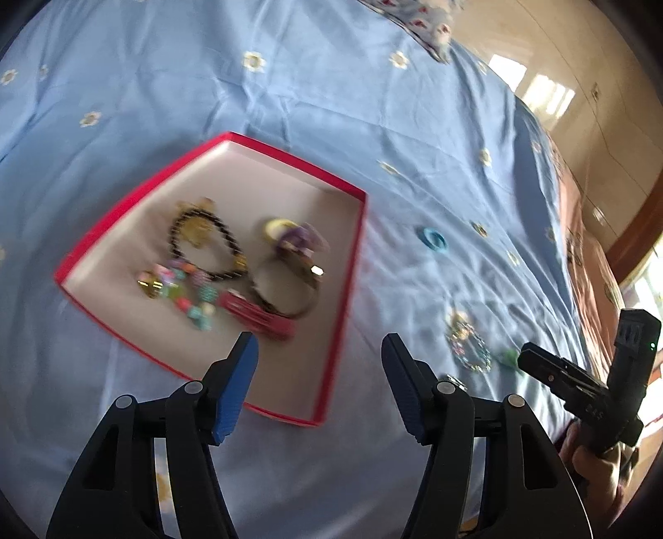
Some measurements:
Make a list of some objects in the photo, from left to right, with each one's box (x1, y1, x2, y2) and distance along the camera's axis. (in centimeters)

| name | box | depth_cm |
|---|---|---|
| white red-rimmed box | [55, 133, 366, 426] | 29.0 |
| colorful beaded bracelet | [137, 259, 218, 330] | 16.3 |
| black beaded bracelet | [169, 208, 248, 281] | 20.3 |
| gold hair claw | [177, 197, 215, 249] | 20.1 |
| pink hair clip | [218, 289, 295, 340] | 17.9 |
| metal bangle | [250, 249, 322, 319] | 22.0 |
| yellow hair tie | [264, 218, 299, 243] | 25.3 |
| blue hair tie | [417, 227, 448, 253] | 34.5 |
| clear beaded bracelet | [447, 316, 491, 373] | 25.9 |

